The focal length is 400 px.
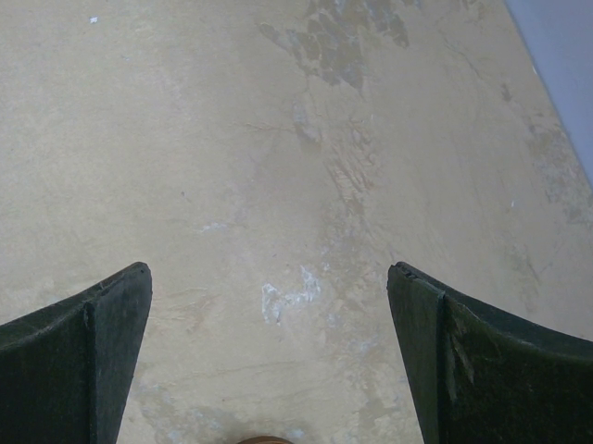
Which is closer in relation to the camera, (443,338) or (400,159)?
(443,338)

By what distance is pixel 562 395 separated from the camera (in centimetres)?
6.2

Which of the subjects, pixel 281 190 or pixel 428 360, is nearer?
pixel 428 360

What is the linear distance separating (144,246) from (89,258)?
0.04m

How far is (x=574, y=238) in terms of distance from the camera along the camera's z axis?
51.9cm

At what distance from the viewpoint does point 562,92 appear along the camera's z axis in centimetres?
53.8

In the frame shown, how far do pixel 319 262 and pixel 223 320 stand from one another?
10.0cm

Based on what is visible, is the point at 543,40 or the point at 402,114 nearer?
the point at 402,114

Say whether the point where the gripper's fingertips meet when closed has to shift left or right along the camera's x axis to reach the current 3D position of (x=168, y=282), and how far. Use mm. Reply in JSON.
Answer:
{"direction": "left", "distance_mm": 90}

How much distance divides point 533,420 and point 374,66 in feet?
1.32

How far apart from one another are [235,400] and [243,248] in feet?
0.41

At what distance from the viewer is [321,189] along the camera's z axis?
374 mm

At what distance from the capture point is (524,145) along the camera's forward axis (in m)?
0.50

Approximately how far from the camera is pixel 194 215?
32.2 cm

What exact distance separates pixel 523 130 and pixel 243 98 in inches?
13.96

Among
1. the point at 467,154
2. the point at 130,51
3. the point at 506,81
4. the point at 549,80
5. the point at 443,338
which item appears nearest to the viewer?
the point at 443,338

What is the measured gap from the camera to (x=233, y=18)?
358 millimetres

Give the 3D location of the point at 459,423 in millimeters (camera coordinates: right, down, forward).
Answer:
(38, 48, 96)

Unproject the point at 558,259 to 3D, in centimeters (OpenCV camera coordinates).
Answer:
(31.6, 4.6, 50.2)

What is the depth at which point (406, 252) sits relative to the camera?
1.335 feet

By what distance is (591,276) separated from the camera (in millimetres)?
524

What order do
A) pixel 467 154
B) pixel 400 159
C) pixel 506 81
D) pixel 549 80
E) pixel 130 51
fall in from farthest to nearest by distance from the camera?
pixel 549 80
pixel 506 81
pixel 467 154
pixel 400 159
pixel 130 51

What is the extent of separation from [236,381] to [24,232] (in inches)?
7.64

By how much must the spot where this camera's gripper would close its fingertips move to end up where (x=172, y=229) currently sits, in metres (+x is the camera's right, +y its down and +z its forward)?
(-0.088, -0.011, 0.165)

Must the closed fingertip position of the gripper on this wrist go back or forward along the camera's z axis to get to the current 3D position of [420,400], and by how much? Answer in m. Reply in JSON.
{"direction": "back", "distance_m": 0.028}

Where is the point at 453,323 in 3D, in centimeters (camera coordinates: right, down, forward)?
(3.8, 2.4, 9.8)

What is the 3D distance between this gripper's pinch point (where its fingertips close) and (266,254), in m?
0.20
